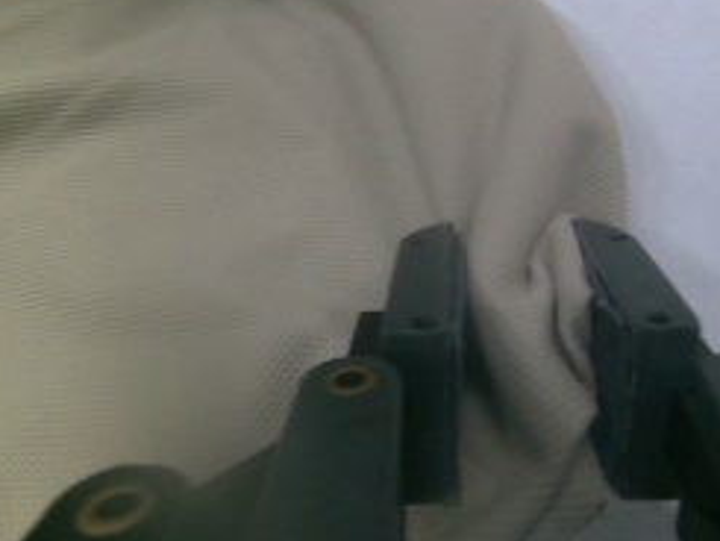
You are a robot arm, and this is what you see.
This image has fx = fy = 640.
sensor-to-point at (571, 483) distance: 87 mm
viewer distance to the point at (354, 22): 153 mm
the point at (618, 72) vs the point at (7, 424) nearer camera: the point at (7, 424)
distance camera to the point at (498, 51): 125 mm
farther object (the point at (139, 248) | the point at (603, 248)): the point at (139, 248)
